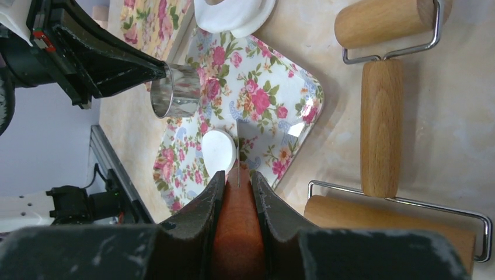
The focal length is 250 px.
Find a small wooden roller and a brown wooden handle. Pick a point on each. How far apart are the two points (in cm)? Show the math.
Small wooden roller: at (373, 21), depth ≈ 15.2 cm
Brown wooden handle: at (382, 72), depth ≈ 15.7 cm
Difference in the image plane ≈ 3.1 cm
Depth difference = 15.7 − 15.2 = 0.5 cm
Distance = √(difference in the image plane² + depth difference²) = √(3.1² + 0.5²) = 3.1 cm
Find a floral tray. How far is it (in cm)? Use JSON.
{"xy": [262, 93], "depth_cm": 26.7}
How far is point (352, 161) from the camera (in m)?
0.205
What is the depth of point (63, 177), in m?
0.812
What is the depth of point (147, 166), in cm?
50.1
